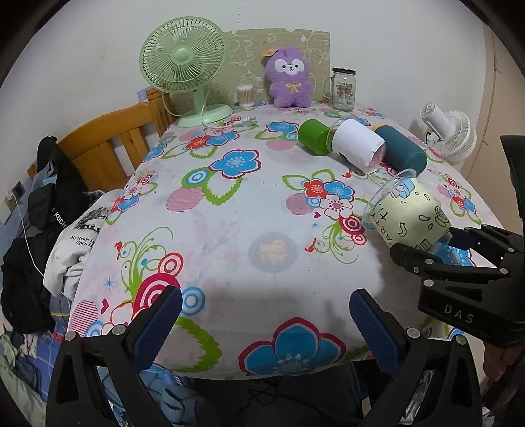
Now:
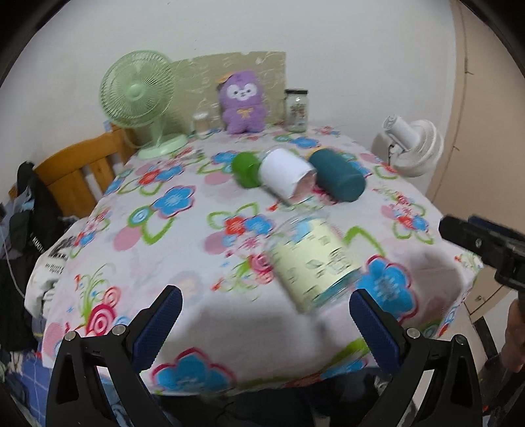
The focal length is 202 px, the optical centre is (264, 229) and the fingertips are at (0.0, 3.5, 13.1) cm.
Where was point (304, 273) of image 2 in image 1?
[415, 226]
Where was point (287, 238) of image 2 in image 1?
[394, 194]
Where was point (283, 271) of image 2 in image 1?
[390, 226]
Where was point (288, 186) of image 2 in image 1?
[365, 154]
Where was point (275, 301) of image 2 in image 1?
[375, 263]
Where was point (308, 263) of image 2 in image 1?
[419, 216]
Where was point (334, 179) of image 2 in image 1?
[403, 154]
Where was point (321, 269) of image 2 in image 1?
[431, 222]
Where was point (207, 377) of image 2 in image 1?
[316, 351]
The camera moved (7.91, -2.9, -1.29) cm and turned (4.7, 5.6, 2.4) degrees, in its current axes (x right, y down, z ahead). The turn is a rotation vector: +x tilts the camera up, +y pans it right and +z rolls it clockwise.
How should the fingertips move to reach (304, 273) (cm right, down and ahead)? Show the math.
In image 1: (415, 226)
Lens distortion: too large to triangulate
Depth by eye ≈ 15.5 cm
Right of the camera = (x - centre x) × depth / focal length = (304 - 264) × 15.5 / 202 = 3.1 cm
Down from the camera = (y - centre y) × depth / focal length = (273 - 229) × 15.5 / 202 = 3.4 cm
From the fingertips = (right, down, depth) - fingertips = (3.1, 3.4, 15.5) - (0.0, 3.5, 13.1) = (3.1, -0.1, 2.4) cm
Would the fingertips close on that exact spot? no
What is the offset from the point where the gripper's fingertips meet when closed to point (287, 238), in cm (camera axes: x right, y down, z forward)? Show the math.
In image 1: (394, 194)
Lens distortion: too large to triangulate
Depth by eye ≈ 17.1 cm
Right of the camera = (x - centre x) × depth / focal length = (287 - 264) × 17.1 / 202 = 1.9 cm
Down from the camera = (y - centre y) × depth / focal length = (238 - 229) × 17.1 / 202 = 0.8 cm
From the fingertips = (right, down, depth) - fingertips = (1.9, 0.8, 17.1) - (0.0, 3.5, 13.1) = (1.9, -2.7, 4.0) cm
Would the fingertips close on that exact spot? no
